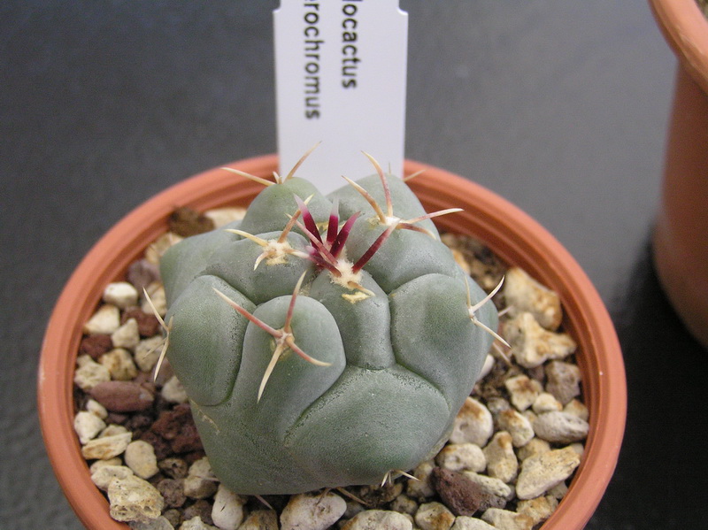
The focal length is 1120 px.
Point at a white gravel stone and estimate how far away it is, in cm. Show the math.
Position in the image: (535, 341)
Opposite edges: (504, 330), (569, 354)
Span in pixels = sqrt((569 - 504)^2 + (354 - 330)^2) = 69 px
Real span: about 1.1 cm
Depth = focal length * real span / span in pixels = 1120 * 1.1 / 69 = 17.9 cm
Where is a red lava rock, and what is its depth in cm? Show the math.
Position in the image: (462, 493)
Opposite edges: (430, 477), (503, 507)
Span in pixels = sqrt((503 - 430)^2 + (507 - 477)^2) = 79 px
Real span: about 1.1 cm
Depth = focal length * real span / span in pixels = 1120 * 1.1 / 79 = 15.6 cm
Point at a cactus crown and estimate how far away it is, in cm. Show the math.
Position in the image: (336, 335)
Opposite edges: (198, 428), (456, 211)
Span in pixels = sqrt((456 - 198)^2 + (428 - 211)^2) = 337 px
Real span: about 4.2 cm
Depth = focal length * real span / span in pixels = 1120 * 4.2 / 337 = 14.0 cm
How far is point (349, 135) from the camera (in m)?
0.174
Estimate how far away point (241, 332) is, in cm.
14.0
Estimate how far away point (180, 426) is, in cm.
16.6
